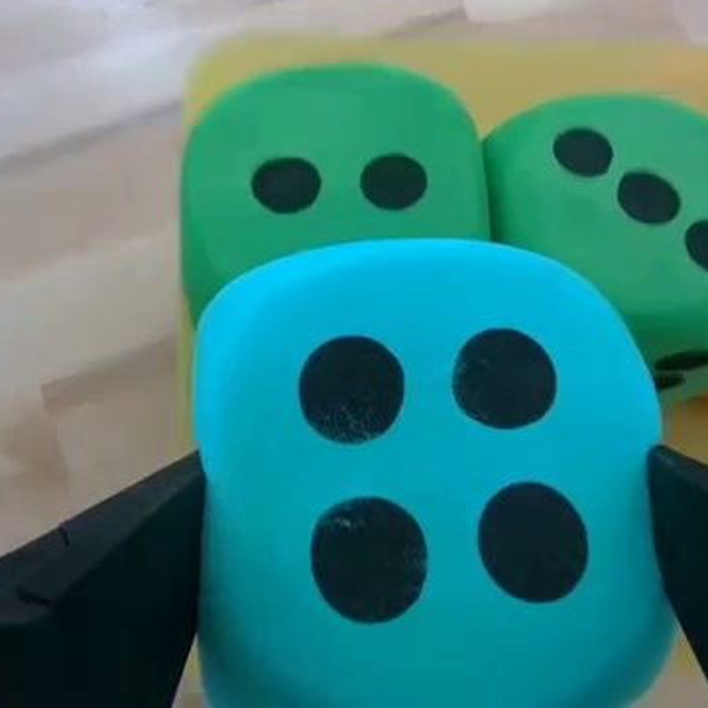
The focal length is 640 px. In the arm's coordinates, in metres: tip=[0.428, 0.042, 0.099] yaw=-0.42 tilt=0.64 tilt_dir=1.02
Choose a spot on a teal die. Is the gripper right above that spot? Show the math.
Teal die: at (419, 463)
Spot straight below the gripper: (436, 470)
Offset right in the image ≈ -0.005 m
Offset up in the image ≈ 0.000 m
Image right, in the arm's axes = (cos(yaw), sin(yaw)) = (cos(-0.42), sin(-0.42)) = (0.913, -0.408)
Image up, in the arm's axes = (-sin(yaw), cos(yaw)) = (0.408, 0.913)
Move = offset right · image right + offset up · image up = -0.005 · (0.913, -0.408) + 0.000 · (0.408, 0.913) = (-0.005, 0.002) m
New position = tip + move = (0.428, 0.042) + (-0.005, 0.002) = (0.423, 0.044) m
Distance to move = √((-0.005)² + 0.002²) = 0.005 m
Lined up (within 0.02 m)? 0.005 < 0.02, so yes
